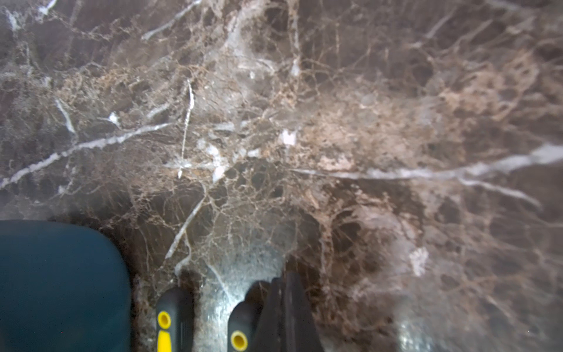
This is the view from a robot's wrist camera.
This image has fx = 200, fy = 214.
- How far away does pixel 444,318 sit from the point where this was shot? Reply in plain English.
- In this image, the depth of pixel 444,318 is roughly 0.081 metres.
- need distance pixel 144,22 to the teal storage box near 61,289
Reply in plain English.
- The 3D distance between pixel 144,22 and the teal storage box near 61,289 comes to 0.148 metres.
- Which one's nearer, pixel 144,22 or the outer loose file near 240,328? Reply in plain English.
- From the camera's viewpoint, the closer of pixel 144,22 and the outer loose file near 240,328 is the outer loose file near 240,328.
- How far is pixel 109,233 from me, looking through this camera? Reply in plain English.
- Relative to the camera, pixel 109,233 sits at a depth of 0.135 metres.
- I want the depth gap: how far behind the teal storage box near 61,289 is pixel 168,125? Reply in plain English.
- The extra depth of pixel 168,125 over the teal storage box near 61,289 is 0.034 metres.
